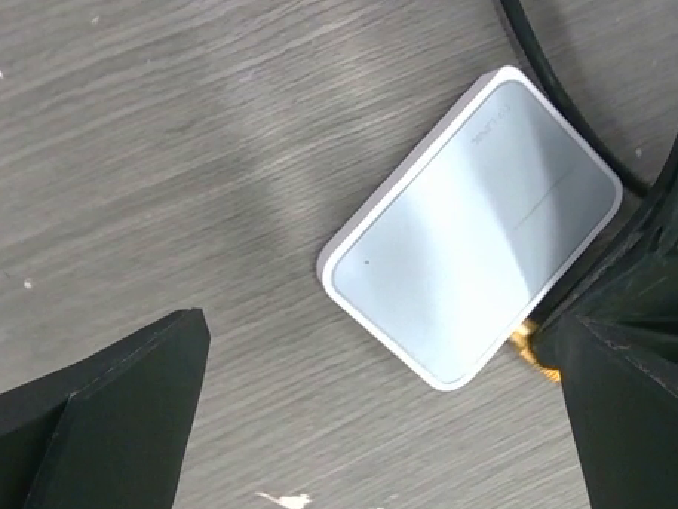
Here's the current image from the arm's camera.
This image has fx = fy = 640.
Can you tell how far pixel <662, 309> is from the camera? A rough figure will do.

Roughly 20 centimeters from the viewpoint.

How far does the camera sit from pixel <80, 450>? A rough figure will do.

Roughly 9 centimeters from the viewpoint.

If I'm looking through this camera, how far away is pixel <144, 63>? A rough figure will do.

I'd say 23 centimeters.

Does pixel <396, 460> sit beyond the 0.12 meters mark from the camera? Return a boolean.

true

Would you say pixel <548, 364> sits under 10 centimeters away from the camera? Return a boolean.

false

